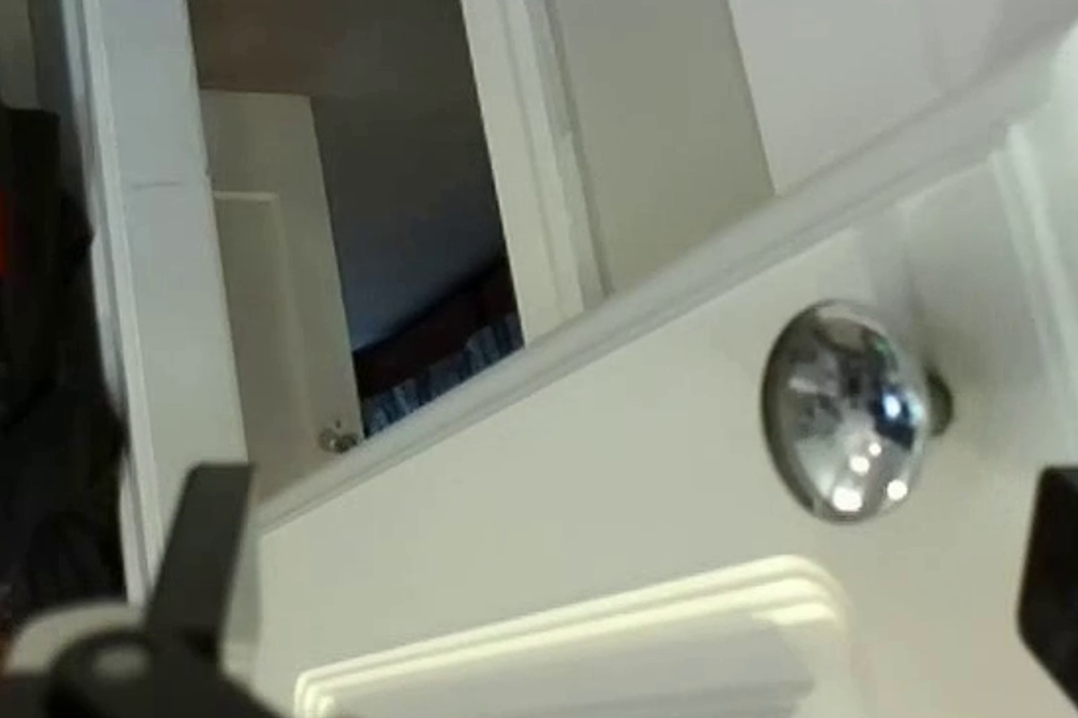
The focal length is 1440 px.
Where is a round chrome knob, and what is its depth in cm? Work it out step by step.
Pixel: (844, 410)
Edge pixels: (773, 343), (914, 484)
Apparent size = sqrt((914 - 773)^2 + (484 - 343)^2) = 199 px
True size: about 2.9 cm
Distance = focal length * true size / apparent size = 1440 * 2.9 / 199 = 21.0 cm
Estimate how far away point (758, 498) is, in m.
0.247
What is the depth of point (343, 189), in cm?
422.5
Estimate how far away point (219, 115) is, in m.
3.446
